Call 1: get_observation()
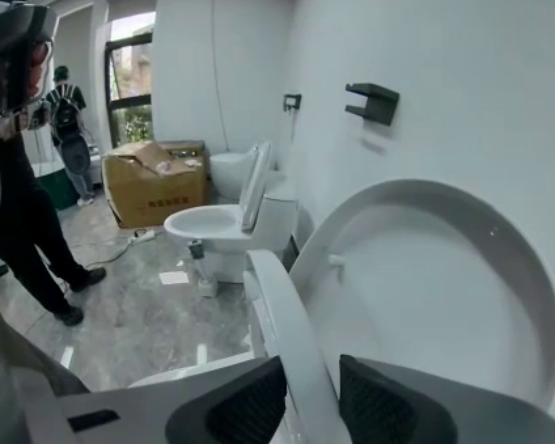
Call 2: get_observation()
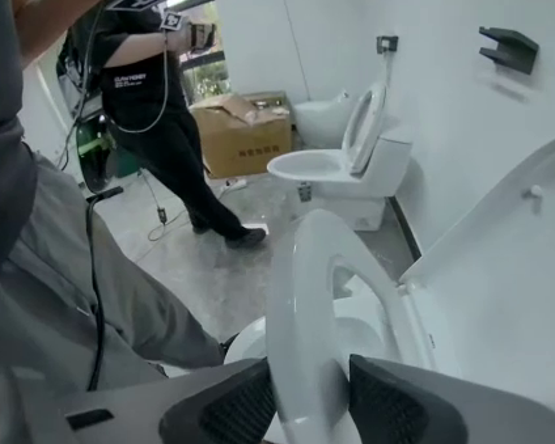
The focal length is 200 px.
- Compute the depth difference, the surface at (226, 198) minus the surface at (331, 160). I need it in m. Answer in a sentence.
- The difference in camera distance, the surface at (226, 198) minus the surface at (331, 160), is 0.539 metres.
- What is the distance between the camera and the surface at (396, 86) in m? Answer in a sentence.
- The estimated depth of the surface at (396, 86) from the camera is 1.082 metres.
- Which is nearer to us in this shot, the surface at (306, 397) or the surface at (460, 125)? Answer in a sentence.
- The surface at (306, 397) and the surface at (460, 125) differ in depth, and the closer of them is the surface at (306, 397).
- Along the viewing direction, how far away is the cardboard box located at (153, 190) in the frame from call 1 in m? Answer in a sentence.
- Relative to the camera, the cardboard box located at (153, 190) in the frame from call 1 sits at a depth of 1.567 metres.
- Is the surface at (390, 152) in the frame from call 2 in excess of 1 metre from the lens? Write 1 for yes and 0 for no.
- 0
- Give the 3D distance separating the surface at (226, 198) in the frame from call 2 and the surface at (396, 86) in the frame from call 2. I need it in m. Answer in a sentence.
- As the crow flies, the surface at (226, 198) in the frame from call 2 to the surface at (396, 86) in the frame from call 2 is 1.496 metres.
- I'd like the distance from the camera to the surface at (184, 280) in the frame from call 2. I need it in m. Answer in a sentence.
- The surface at (184, 280) in the frame from call 2 lies at roughly 1.150 metres from the camera.
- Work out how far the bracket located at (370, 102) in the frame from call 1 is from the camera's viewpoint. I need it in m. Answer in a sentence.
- Relative to the camera, the bracket located at (370, 102) in the frame from call 1 sits at a depth of 0.541 metres.
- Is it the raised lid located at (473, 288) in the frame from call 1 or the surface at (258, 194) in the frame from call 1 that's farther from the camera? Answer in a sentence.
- Measured from the camera, the farther of the raised lid located at (473, 288) in the frame from call 1 and the surface at (258, 194) in the frame from call 1 is the surface at (258, 194) in the frame from call 1.
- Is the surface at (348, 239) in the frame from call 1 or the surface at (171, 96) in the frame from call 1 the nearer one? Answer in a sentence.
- Of the two, the surface at (348, 239) in the frame from call 1 and the surface at (171, 96) in the frame from call 1, the one nearest the camera is the surface at (348, 239) in the frame from call 1.
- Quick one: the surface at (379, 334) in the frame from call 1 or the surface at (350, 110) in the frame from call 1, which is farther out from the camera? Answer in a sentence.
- Given the surface at (350, 110) in the frame from call 1 and the surface at (379, 334) in the frame from call 1, the farther one from the lens is the surface at (350, 110) in the frame from call 1.
